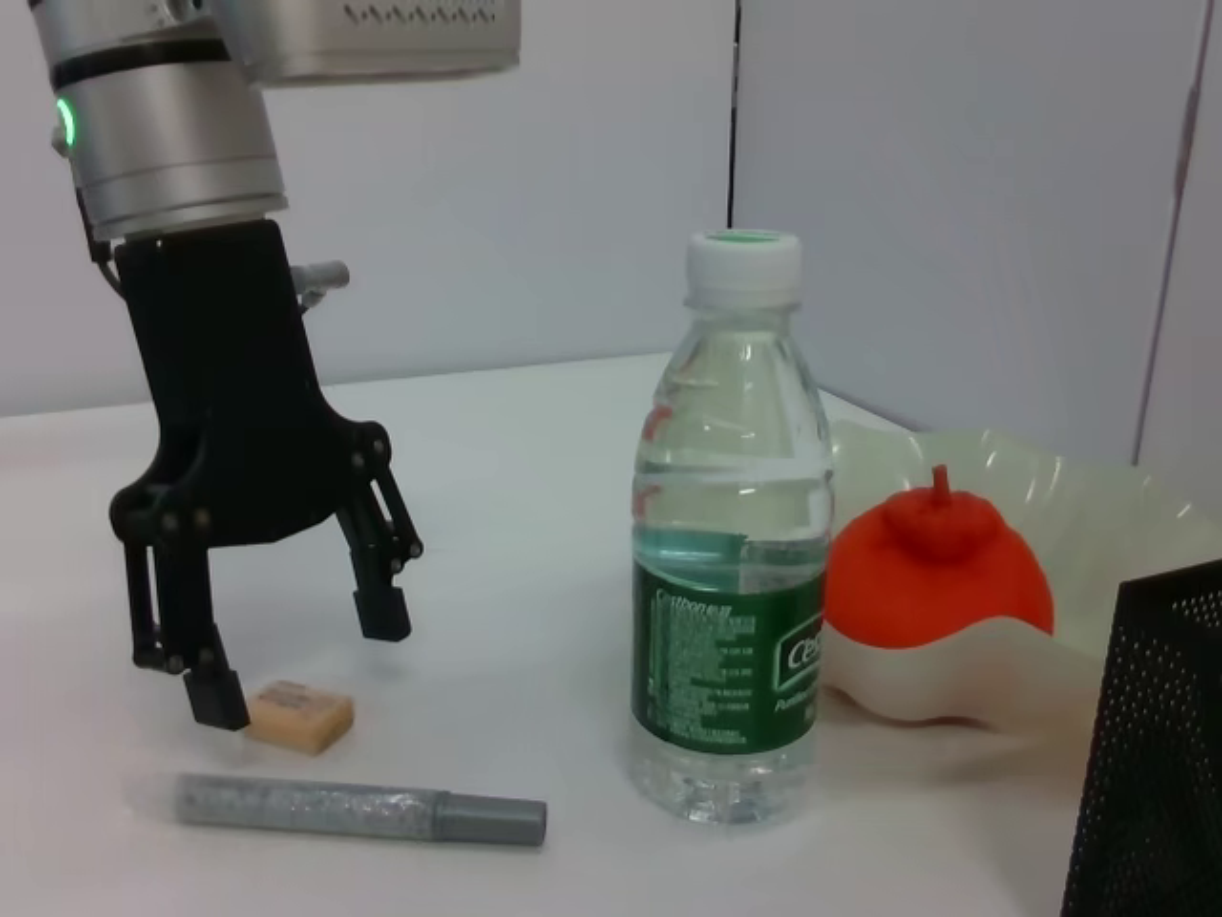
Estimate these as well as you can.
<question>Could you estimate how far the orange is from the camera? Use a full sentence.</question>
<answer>The image puts the orange at a depth of 41.7cm.</answer>
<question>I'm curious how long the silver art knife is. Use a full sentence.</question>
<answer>Judging from the image, the silver art knife is about 11.3cm long.</answer>
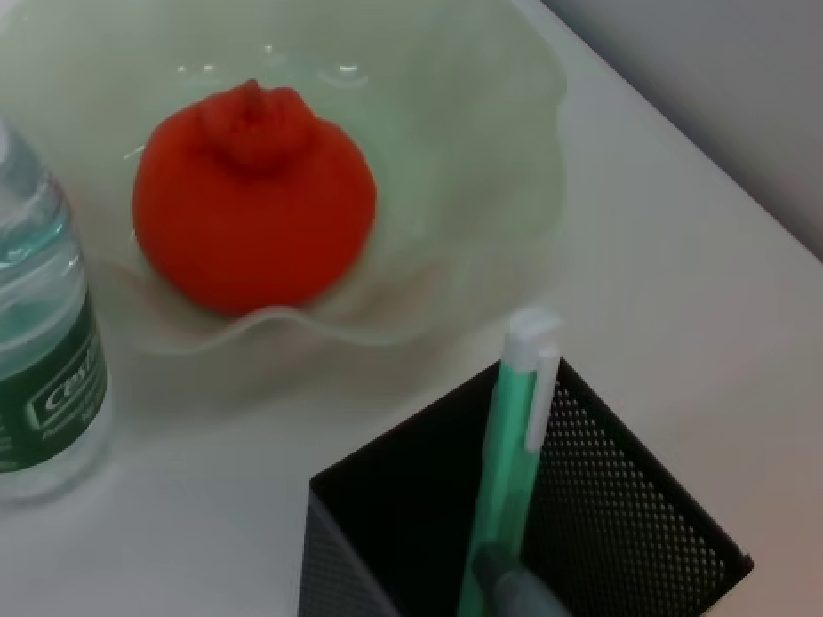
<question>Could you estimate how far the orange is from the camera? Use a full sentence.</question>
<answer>The image puts the orange at a depth of 36.7cm.</answer>
